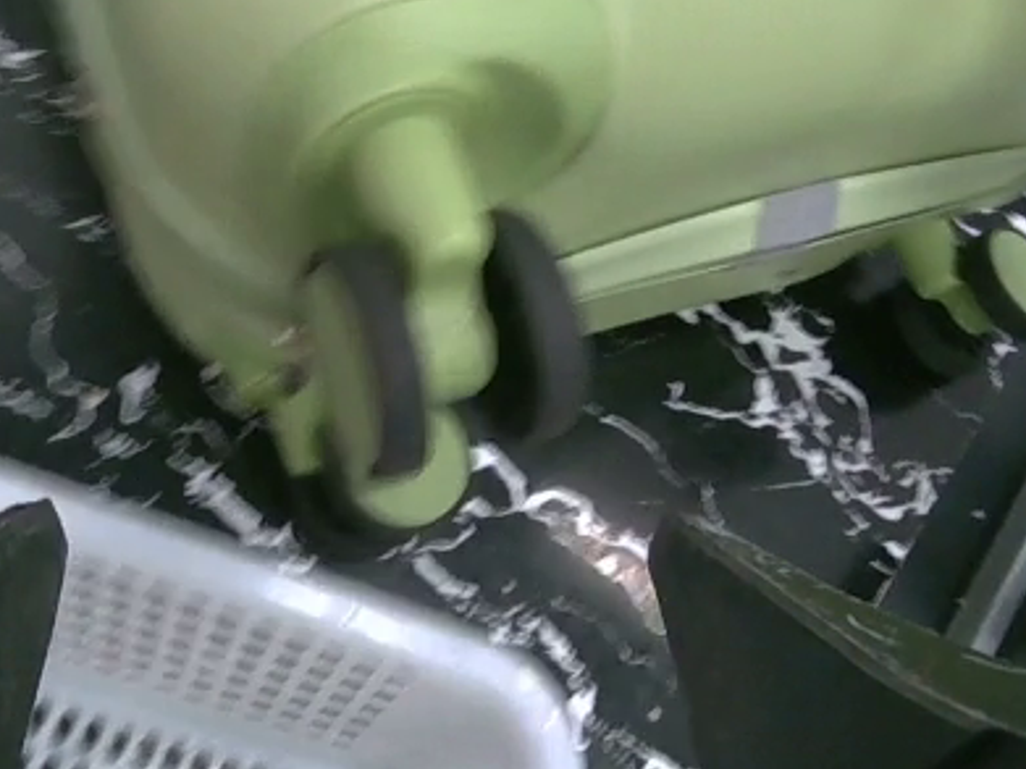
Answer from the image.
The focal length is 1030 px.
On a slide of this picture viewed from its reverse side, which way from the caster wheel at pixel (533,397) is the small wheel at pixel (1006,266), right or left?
left

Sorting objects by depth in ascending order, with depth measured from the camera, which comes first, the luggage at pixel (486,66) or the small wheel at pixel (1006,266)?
the luggage

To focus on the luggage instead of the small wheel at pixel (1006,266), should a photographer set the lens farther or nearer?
nearer

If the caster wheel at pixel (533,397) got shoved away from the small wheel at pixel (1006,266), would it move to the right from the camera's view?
no

